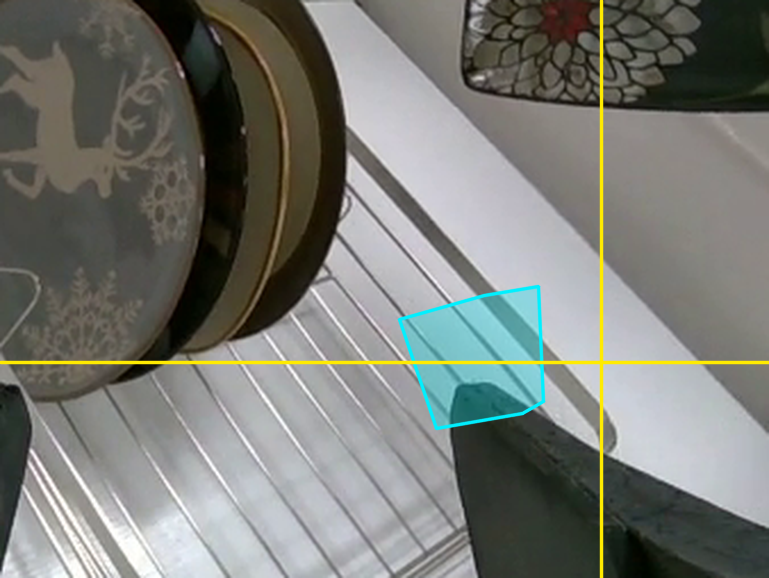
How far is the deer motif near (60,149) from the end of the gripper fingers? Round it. 13 in
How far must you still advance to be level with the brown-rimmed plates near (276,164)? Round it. 9 in
